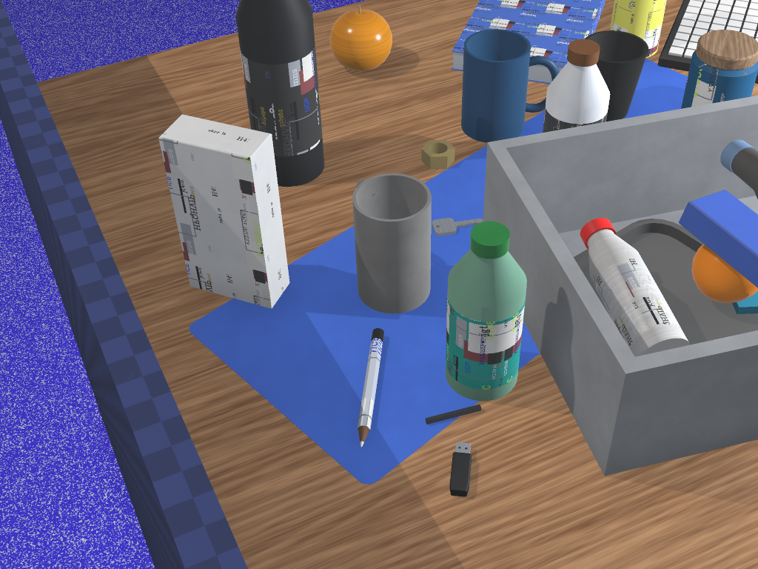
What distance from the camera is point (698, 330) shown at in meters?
0.887

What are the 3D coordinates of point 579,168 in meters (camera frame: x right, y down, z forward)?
(0.193, -0.111, 0.947)

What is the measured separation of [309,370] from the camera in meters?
0.873

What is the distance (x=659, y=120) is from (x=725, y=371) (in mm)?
301

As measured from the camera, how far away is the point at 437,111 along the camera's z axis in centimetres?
117.5

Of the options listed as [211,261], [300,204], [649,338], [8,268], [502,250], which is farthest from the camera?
[8,268]

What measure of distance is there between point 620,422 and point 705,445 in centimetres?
9.9

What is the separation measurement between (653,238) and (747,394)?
26.1 cm

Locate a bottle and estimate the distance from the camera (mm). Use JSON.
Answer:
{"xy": [630, 292], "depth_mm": 834}

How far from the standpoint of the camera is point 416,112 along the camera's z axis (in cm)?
117.5

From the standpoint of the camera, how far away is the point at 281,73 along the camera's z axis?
97.9 cm

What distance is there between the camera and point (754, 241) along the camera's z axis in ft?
2.707

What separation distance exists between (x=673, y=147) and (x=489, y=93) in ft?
0.714

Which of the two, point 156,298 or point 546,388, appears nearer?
point 546,388

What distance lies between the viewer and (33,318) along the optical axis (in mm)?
1869

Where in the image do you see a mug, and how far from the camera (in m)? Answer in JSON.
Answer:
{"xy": [392, 242], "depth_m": 0.864}

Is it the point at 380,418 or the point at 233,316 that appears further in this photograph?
the point at 233,316

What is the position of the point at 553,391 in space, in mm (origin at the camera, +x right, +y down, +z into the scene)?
(150, 92, 848)

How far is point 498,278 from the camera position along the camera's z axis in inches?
30.01
